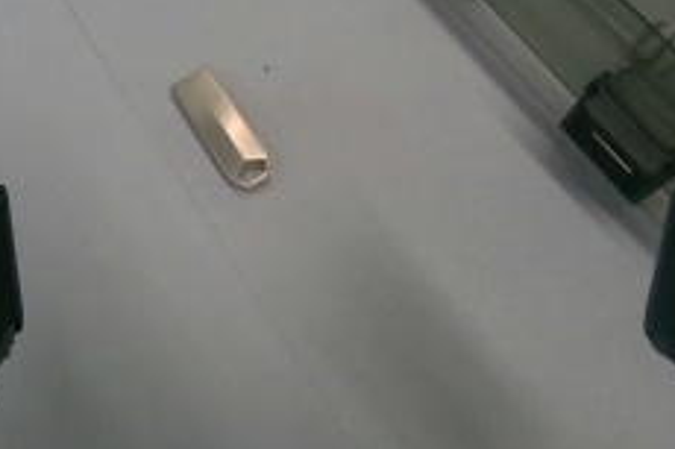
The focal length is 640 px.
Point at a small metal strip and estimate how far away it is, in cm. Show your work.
Pixel: (215, 118)
Edges: (202, 145), (241, 118)
Span in pixels = √((241 - 202)² + (145 - 118)²) = 47 px
Physical span ≈ 1.3 cm
Depth = focal length · physical span / span in pixels = 640 · 1.3 / 47 = 17.7 cm
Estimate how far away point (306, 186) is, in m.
0.17
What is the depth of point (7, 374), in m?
0.16
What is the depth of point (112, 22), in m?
0.19
